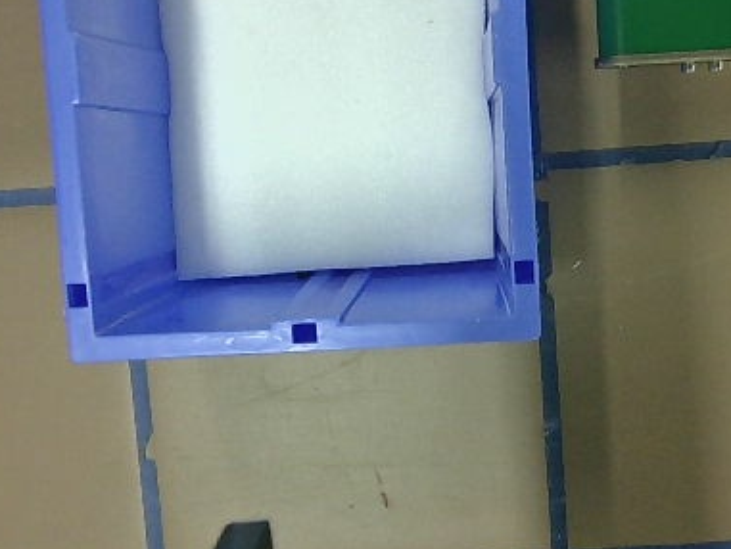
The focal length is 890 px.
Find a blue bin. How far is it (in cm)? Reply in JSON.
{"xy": [133, 310], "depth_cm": 42.0}
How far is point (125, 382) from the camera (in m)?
0.53
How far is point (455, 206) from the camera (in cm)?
48.2
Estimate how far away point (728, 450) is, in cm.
53.2
